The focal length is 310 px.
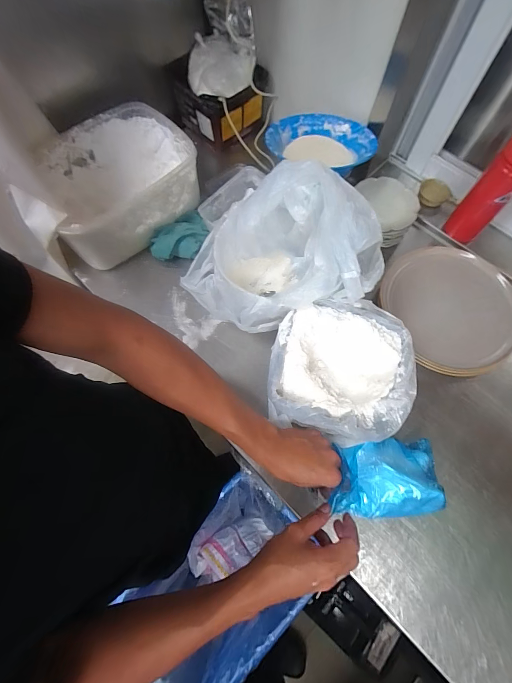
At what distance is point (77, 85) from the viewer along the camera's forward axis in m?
0.699

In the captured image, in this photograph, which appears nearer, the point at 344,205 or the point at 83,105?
the point at 344,205

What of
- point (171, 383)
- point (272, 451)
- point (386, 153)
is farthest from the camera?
point (386, 153)

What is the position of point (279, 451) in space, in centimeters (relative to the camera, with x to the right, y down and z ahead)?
(3.2, 14.8, 42.3)

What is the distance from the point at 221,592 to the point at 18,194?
2.169 ft

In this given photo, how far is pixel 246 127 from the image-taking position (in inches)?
32.64

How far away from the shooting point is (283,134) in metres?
0.663

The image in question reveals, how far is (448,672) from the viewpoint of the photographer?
1.439 feet

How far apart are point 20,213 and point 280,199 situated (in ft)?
1.474

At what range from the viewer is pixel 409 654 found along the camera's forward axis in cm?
100.3

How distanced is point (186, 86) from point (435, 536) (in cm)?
101.7

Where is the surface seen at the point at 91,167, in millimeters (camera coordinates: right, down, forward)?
(-365, -386, 695)

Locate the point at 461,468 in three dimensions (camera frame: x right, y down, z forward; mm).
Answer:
(356, 220, 544)

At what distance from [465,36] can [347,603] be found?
4.234ft

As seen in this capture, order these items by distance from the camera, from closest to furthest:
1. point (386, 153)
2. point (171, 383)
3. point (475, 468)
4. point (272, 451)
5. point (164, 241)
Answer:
1. point (171, 383)
2. point (272, 451)
3. point (475, 468)
4. point (164, 241)
5. point (386, 153)

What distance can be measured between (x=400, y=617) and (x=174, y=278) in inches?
27.54

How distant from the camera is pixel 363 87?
2.775ft

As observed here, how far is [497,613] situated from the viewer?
46.4cm

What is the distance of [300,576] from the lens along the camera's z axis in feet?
1.202

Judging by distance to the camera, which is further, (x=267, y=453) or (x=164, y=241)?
(x=164, y=241)

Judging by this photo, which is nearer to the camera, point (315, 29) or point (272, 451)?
point (272, 451)

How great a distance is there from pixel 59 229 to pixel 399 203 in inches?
26.02

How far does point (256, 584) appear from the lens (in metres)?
0.361
